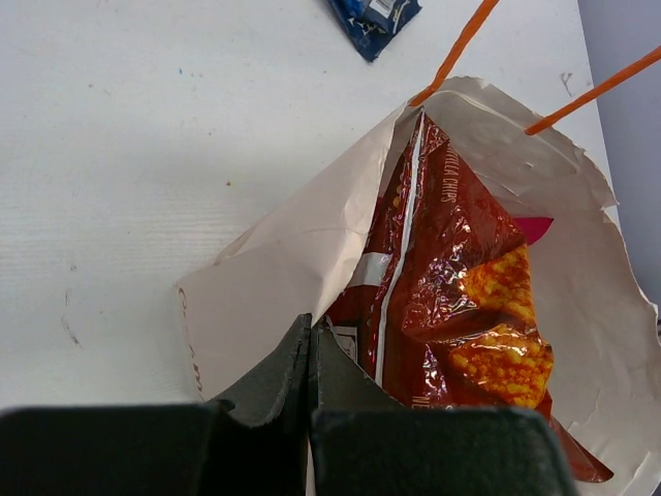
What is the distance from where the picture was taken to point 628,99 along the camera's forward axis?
0.745m

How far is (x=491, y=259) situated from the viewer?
0.168 metres

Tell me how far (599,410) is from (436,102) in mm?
202

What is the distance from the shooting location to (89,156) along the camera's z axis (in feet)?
1.058

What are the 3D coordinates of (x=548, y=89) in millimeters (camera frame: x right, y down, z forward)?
(354, -271, 666)

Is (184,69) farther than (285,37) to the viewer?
No

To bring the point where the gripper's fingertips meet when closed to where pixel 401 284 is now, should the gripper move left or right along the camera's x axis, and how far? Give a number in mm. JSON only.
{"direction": "right", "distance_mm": 33}

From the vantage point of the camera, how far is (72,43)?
32.8cm

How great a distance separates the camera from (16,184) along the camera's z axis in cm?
29.6

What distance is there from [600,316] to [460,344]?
13.4 centimetres

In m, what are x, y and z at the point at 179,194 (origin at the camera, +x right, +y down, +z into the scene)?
(-0.139, -0.050, 0.353)

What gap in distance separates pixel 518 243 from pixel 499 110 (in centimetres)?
5.9

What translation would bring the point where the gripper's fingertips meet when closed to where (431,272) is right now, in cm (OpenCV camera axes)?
(4.5, -1.6, 0.8)

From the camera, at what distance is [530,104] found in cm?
63.3

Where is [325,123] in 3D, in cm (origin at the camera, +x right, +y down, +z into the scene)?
(-1.3, -14.0, 44.0)

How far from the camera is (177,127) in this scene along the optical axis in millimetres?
360

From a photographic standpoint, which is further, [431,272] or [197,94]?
[197,94]

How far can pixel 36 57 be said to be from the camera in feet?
1.030

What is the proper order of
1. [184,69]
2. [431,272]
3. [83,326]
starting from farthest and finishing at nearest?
1. [184,69]
2. [83,326]
3. [431,272]

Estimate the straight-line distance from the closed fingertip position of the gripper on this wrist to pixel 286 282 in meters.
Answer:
0.017

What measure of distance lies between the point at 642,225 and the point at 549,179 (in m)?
0.708

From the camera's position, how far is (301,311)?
0.143 meters

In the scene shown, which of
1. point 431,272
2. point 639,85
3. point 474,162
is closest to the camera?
point 431,272

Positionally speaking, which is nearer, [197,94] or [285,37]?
[197,94]

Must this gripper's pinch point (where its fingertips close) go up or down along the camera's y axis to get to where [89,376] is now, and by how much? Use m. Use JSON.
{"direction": "down", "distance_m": 0.071}

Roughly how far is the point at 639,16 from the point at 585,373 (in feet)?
2.630

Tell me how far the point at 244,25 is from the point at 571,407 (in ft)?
1.431
